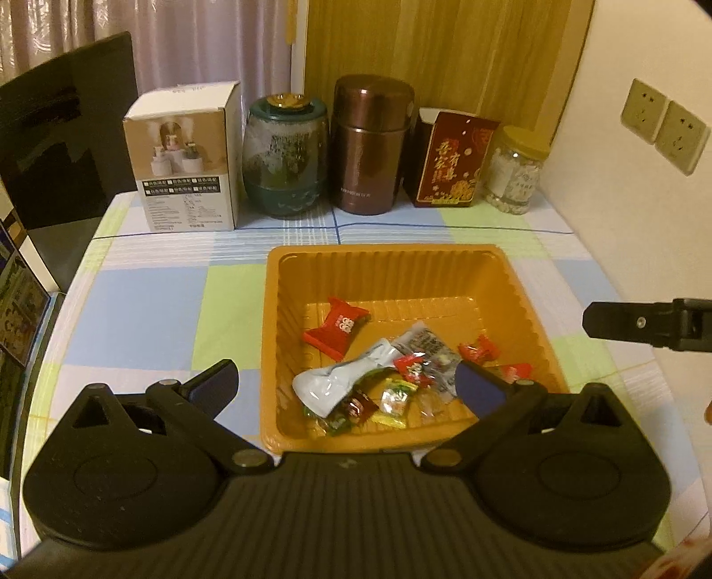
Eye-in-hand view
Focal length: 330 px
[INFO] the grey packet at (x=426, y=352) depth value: 31.8 cm
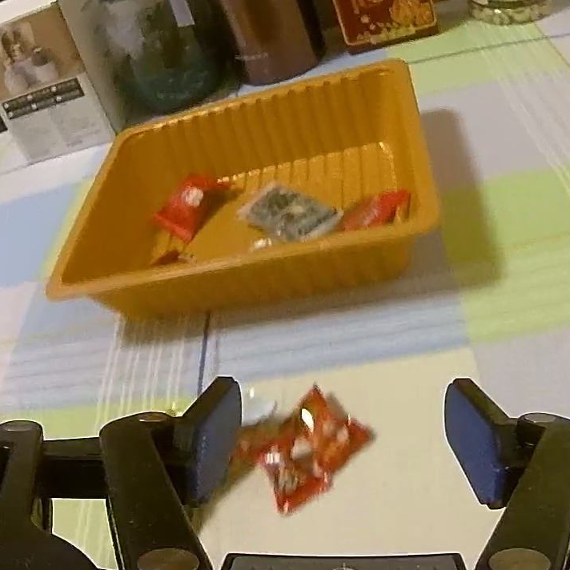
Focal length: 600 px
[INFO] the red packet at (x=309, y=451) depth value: 31.0 cm
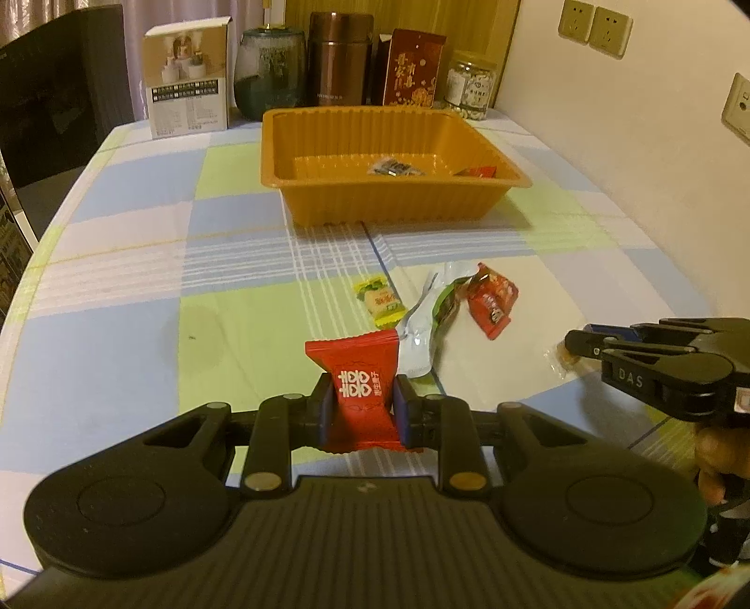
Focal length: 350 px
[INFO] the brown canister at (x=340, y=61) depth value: 48.7 cm
